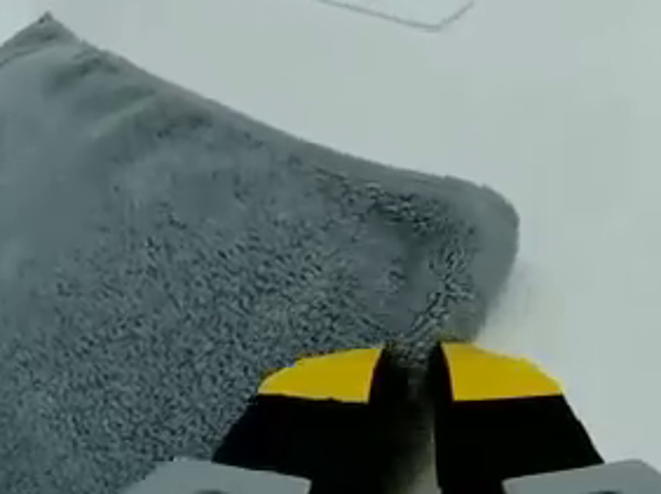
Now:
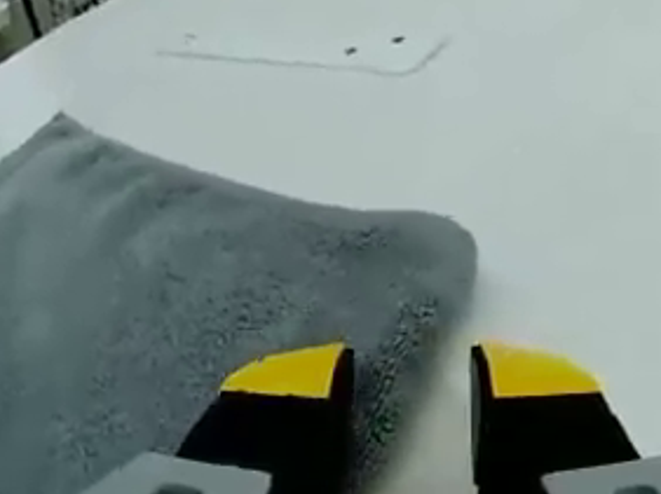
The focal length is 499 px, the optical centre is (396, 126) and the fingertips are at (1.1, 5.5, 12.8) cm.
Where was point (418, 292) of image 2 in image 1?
[457, 273]
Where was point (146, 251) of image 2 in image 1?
[142, 188]
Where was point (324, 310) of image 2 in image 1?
[354, 279]
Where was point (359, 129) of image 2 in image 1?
[385, 80]
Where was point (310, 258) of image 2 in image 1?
[337, 219]
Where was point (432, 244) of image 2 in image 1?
[472, 218]
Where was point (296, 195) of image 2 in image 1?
[319, 142]
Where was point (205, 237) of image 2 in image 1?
[213, 180]
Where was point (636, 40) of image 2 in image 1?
out of view
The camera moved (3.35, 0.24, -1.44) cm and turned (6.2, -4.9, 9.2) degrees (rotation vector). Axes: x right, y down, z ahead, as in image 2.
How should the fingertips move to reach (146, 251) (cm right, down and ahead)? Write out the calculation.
Same point in image 1: (142, 188)
Lens distortion: too large to triangulate
Depth by eye ≈ 20.2 cm
Right of the camera ≈ -11.4 cm
Down from the camera ≈ 5.8 cm
From the fingertips = (right, down, depth) - fingertips = (-11.4, 5.8, 20.2) - (1.1, 5.5, 12.8) = (-12.5, 0.3, 7.4) cm
If I closed now, would that point be between the fingertips? no
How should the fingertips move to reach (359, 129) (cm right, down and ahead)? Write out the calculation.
Same point in image 1: (385, 80)
Lens distortion: small
Without the rotation = (385, 80) rotated by (-6.2, 4.9, -9.2) degrees = (425, 133)
Parallax in x = 425 - 359 = 66 px
Pixels from centre = 425 - 396 = 29 px
Depth = (focal length * move right - pixels from centre * move ahead) / parallax = (499 * 3.35 - 29 * (-1.44)) / 66 = (1671.65 - (-41.76)) / 66 = 1713.41 / 66 = 26.0 cm
Right of the camera = (x - centre x) * depth / focal length = (359 - 396) * 26.0 / 499 = -1.9 cm
Down from the camera = (y - centre y) * depth / focal length = (129 - 126) * 26.0 / 499 = 0.2 cm
From the fingertips = (right, down, depth) - fingertips = (-1.9, 0.2, 26.0) - (1.1, 5.5, 12.8) = (-3.0, -5.3, 13.2) cm
If I closed now, would that point be between the fingertips? no
